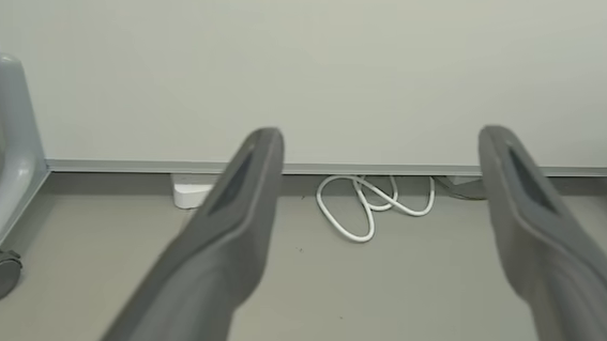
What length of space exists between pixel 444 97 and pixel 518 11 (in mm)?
163

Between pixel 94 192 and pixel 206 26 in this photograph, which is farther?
pixel 94 192

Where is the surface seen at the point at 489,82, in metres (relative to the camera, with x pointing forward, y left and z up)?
(0.728, -0.273, 0.127)

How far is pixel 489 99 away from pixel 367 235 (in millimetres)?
276

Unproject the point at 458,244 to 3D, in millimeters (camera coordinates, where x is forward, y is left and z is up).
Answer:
(790, -238, -114)

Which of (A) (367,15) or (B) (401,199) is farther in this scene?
(B) (401,199)

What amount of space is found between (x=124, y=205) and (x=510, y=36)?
618 mm

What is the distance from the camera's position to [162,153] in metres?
0.80

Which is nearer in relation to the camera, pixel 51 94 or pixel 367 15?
pixel 367 15

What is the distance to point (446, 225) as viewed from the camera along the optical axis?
0.82 m

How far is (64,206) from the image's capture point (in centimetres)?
84.3

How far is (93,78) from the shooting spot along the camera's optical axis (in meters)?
0.73

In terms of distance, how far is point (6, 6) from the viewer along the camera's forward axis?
670 mm

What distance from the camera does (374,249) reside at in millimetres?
782

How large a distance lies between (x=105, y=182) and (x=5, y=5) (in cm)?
31.2

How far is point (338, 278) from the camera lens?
29.11 inches

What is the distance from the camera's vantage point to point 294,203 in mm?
857

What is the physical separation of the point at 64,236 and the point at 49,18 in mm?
300

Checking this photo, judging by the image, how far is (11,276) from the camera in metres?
0.71

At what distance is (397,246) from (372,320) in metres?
0.14

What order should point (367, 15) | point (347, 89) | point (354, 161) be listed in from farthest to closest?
point (354, 161) > point (347, 89) > point (367, 15)

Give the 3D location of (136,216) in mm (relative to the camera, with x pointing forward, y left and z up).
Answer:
(827, 237, -64)

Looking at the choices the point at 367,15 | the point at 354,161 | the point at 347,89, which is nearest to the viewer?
the point at 367,15
